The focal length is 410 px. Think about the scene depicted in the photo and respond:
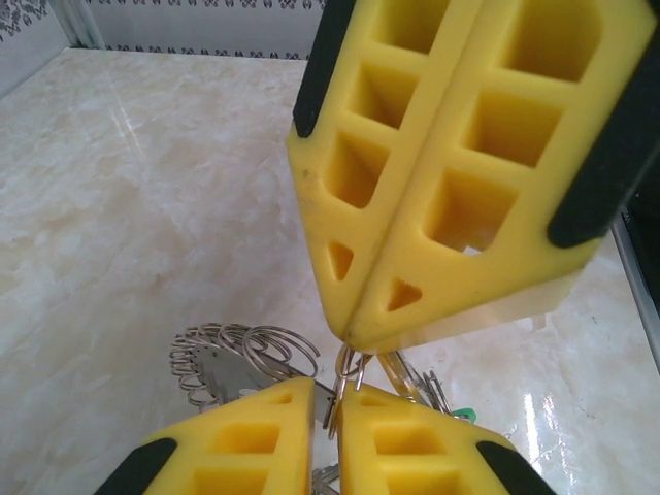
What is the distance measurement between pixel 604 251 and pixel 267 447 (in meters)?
0.346

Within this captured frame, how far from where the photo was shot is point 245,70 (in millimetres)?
546

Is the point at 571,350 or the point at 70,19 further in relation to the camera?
the point at 70,19

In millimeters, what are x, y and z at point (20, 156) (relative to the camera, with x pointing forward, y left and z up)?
(442, 334, 104)

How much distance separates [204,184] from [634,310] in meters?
0.373

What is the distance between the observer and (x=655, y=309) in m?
0.287

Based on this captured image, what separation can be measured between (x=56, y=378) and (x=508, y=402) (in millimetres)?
299

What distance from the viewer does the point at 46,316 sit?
30.7 centimetres

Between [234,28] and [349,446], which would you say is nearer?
[349,446]

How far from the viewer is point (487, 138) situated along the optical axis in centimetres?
6.0

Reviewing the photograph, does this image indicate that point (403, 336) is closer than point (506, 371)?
Yes

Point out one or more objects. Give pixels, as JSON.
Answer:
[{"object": "green tag", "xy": [465, 415]}, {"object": "keyring", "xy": [222, 372]}]

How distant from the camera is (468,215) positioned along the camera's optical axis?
65 millimetres

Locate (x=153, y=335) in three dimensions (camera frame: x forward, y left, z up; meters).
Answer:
(0.292, 0.123, -0.061)

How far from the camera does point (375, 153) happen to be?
0.215ft

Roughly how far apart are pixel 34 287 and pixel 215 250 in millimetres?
147

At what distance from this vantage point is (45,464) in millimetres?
240

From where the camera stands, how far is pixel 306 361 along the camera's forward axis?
27.4cm
